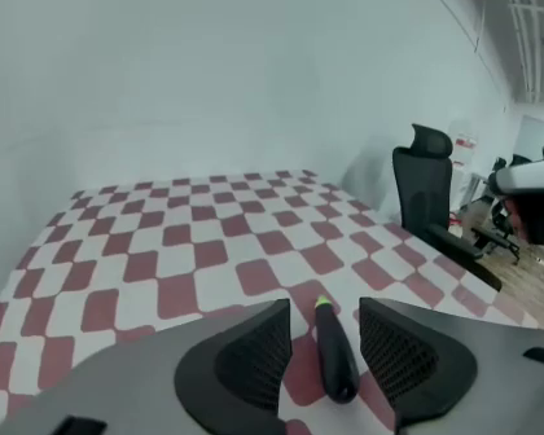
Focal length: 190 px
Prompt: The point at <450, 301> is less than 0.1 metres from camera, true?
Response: No.

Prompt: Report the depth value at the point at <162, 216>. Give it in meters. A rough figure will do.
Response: 0.52 metres.

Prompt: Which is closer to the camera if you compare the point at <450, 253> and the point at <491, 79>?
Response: The point at <450, 253>.

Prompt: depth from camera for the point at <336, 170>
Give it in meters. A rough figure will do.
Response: 1.00 metres.

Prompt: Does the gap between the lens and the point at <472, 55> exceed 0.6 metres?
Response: Yes.

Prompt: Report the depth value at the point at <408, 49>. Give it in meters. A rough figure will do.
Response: 0.72 metres.

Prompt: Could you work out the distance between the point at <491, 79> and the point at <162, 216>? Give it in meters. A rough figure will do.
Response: 3.47 metres.

